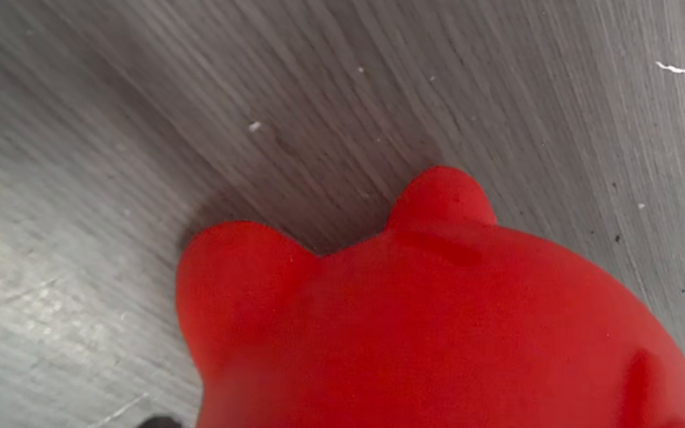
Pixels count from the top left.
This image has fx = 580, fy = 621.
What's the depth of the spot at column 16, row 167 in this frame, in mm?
120 millimetres
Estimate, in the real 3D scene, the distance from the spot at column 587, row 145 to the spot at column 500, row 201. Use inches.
1.6 inches
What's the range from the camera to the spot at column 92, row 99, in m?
0.119 metres
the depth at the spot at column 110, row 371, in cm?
15.4 centimetres
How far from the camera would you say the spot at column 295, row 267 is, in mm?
135 millimetres
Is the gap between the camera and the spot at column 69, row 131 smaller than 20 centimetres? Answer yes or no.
Yes
